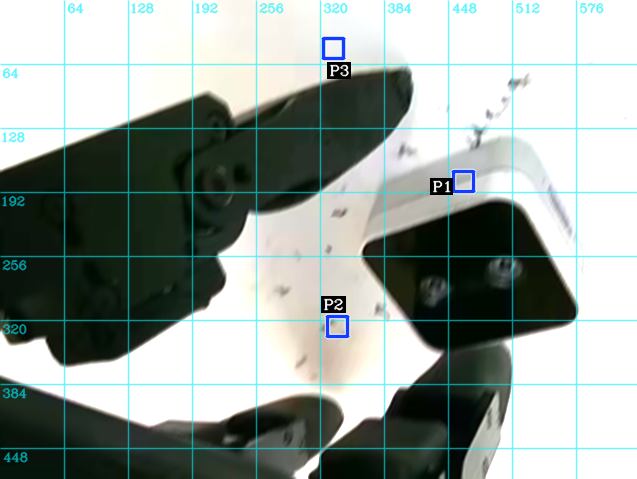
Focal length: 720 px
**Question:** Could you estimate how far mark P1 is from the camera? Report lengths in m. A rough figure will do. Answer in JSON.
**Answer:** {"result_m": 0.17}

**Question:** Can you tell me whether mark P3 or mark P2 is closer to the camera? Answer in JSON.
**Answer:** {"result": "mark P3"}

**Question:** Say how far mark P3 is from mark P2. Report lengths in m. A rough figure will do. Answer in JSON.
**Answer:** {"result_m": 0.09}

